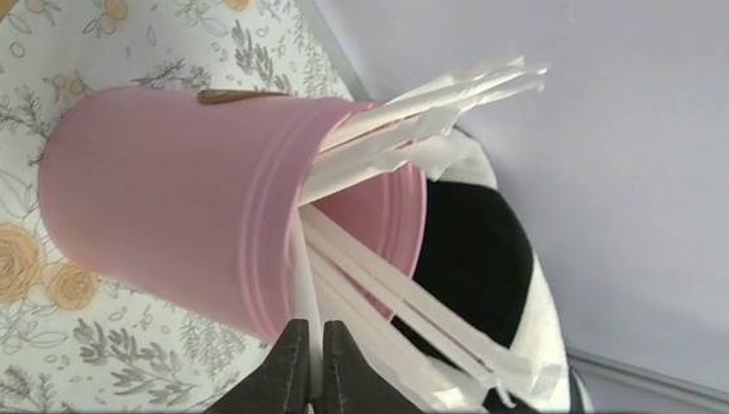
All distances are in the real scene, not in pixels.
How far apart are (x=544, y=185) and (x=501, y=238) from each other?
99 mm

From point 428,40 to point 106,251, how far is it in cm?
27.6

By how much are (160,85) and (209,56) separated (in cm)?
4.1

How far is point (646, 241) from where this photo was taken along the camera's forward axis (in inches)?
22.32

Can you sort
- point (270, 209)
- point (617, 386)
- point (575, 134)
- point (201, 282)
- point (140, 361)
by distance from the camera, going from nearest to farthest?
1. point (270, 209)
2. point (201, 282)
3. point (140, 361)
4. point (575, 134)
5. point (617, 386)

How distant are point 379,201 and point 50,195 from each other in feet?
0.517

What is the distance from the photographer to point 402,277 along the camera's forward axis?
0.222 meters

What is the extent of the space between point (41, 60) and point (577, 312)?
0.770m

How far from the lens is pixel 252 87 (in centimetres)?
38.3

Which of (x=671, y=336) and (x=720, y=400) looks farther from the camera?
(x=720, y=400)

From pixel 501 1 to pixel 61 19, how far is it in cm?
25.2

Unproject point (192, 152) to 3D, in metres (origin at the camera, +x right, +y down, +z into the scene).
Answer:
(-0.068, -0.021, 0.221)

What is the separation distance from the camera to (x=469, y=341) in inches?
7.98

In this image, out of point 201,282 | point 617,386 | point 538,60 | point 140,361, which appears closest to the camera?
point 201,282

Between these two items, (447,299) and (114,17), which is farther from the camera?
(447,299)

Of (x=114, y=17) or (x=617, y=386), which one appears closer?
(x=114, y=17)

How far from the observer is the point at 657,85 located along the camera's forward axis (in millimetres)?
380

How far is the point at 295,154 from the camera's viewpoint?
0.644 feet

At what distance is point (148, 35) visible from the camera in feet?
1.012

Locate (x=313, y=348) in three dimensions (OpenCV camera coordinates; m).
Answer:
(-0.013, 0.035, 0.138)

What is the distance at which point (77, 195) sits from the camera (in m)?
0.253

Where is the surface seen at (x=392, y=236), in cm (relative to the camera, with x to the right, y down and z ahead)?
(1.3, 1.4, 27.2)

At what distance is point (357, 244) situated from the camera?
9.37 inches
